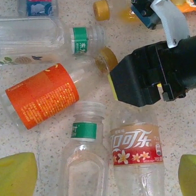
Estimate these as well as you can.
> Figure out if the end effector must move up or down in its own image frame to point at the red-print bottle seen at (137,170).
Down.
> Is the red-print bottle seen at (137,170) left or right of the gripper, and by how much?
0.034 meters right.
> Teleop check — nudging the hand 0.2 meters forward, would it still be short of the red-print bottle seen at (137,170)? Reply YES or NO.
NO.
